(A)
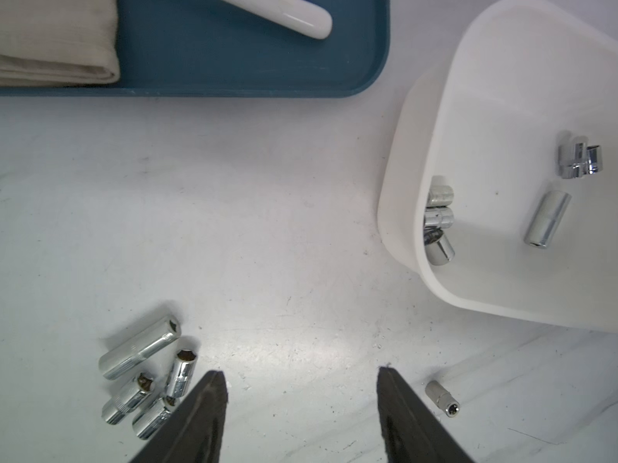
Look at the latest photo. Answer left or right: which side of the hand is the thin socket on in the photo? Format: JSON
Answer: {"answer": "left"}
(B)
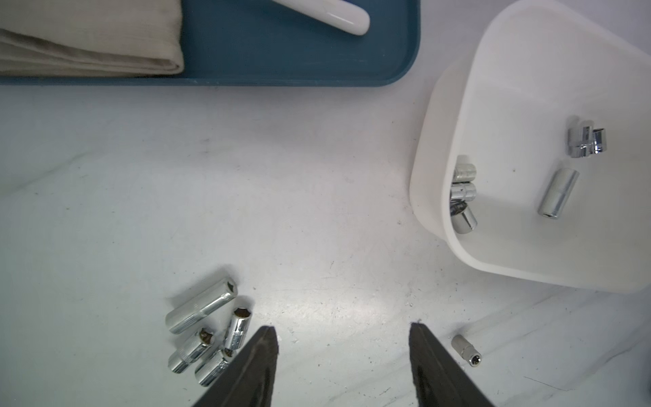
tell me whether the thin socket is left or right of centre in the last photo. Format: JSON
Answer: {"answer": "left"}
